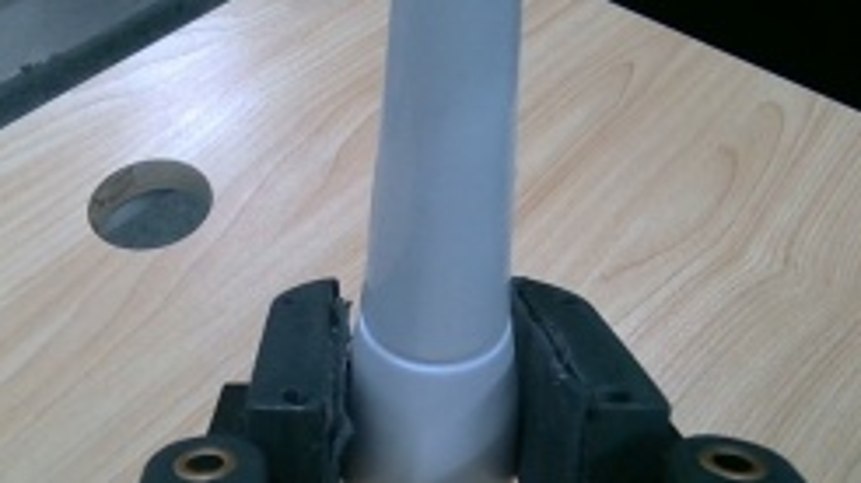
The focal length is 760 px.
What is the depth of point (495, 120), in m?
0.080
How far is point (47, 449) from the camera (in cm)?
24.1
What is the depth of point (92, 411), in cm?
24.9
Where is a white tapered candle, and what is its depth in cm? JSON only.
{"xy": [442, 232], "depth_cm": 8.3}
